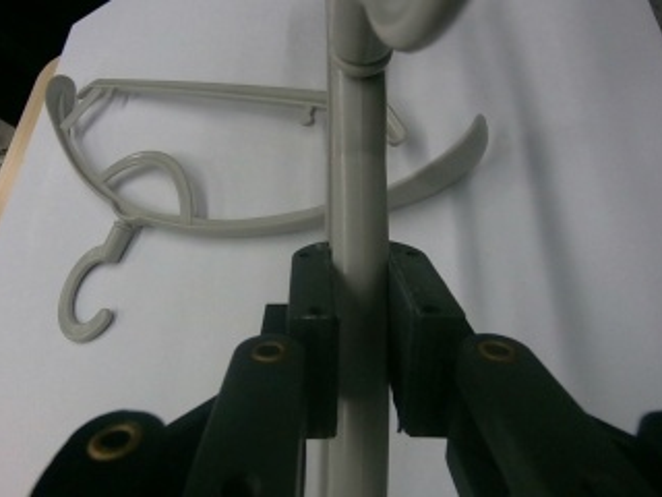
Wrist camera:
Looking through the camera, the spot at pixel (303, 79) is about 28 cm away.
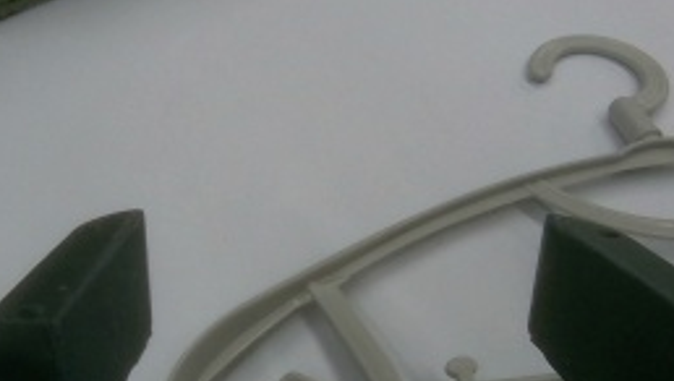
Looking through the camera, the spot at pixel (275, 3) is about 34 cm away.
